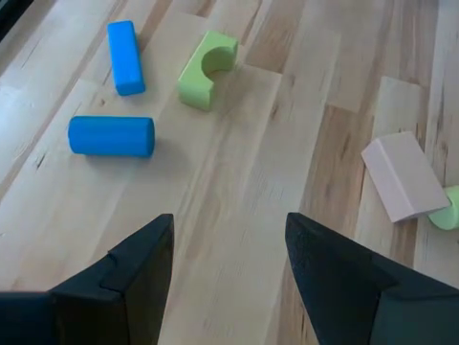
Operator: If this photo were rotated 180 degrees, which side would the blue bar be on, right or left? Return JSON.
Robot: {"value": "right"}
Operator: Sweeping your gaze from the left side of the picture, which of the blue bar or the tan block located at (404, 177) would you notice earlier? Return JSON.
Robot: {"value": "the blue bar"}
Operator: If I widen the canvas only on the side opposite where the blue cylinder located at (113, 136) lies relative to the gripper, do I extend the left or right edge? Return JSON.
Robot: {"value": "right"}
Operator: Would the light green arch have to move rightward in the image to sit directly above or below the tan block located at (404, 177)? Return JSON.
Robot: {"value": "yes"}
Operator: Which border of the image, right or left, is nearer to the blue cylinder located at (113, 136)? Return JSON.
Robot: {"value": "left"}
